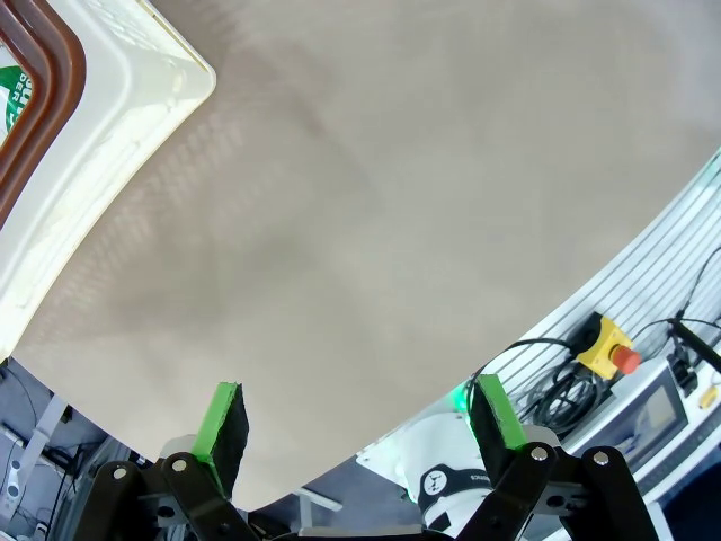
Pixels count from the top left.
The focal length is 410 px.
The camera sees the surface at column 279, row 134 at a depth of 29 cm.
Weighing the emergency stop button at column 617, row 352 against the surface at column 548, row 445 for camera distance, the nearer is the surface at column 548, row 445.
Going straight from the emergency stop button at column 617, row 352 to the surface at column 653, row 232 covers 20 cm.
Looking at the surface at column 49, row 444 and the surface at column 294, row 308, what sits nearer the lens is the surface at column 294, row 308.
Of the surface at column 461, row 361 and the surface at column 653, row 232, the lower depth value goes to the surface at column 461, row 361.
